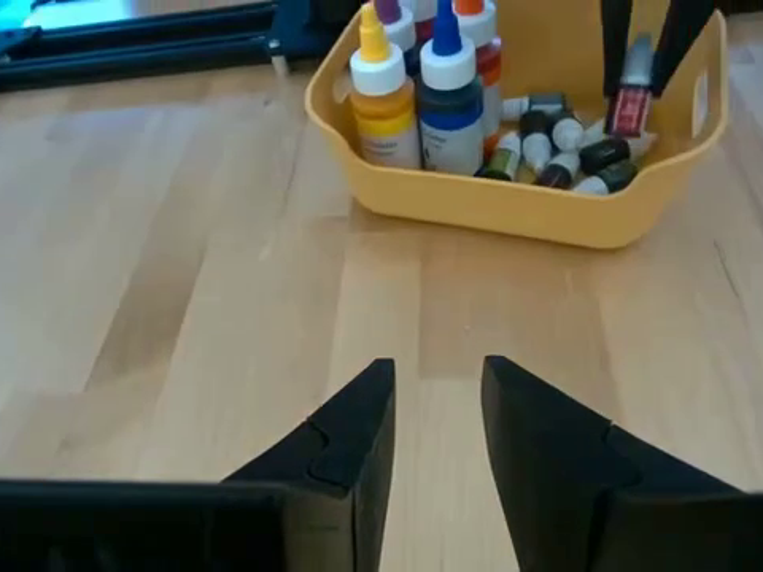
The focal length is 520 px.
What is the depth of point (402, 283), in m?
0.300
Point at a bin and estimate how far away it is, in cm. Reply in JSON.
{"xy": [549, 30], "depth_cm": 31.6}
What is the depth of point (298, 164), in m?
0.372
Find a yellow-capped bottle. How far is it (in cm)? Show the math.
Location: (382, 97)
Opposite edges: (354, 89), (412, 83)
Apparent size = √((412 − 354)² + (89 − 83)²) = 58 px
True size ≈ 3.1 cm
Distance from the camera = focal length × true size / apparent size = 520 × 3.1 / 58 = 27.8 cm
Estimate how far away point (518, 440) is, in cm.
8.2
